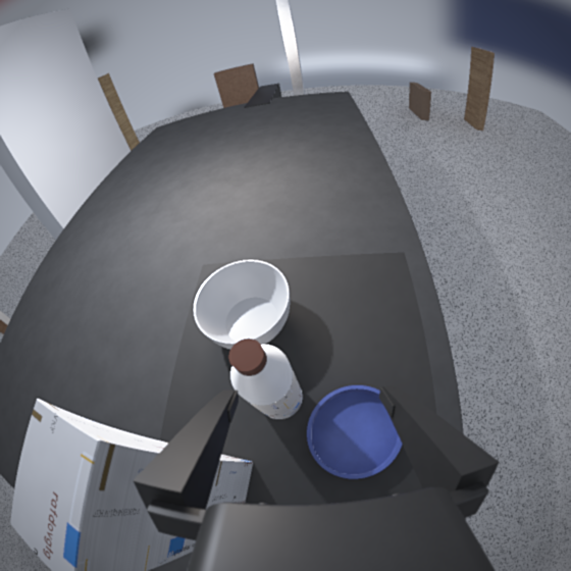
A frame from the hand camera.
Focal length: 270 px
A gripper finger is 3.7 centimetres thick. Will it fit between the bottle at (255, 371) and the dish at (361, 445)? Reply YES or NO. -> NO
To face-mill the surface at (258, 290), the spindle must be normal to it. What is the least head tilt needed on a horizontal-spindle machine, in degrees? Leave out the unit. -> 40
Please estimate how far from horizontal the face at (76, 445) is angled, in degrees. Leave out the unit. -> 0
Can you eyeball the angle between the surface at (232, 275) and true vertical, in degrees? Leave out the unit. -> 12
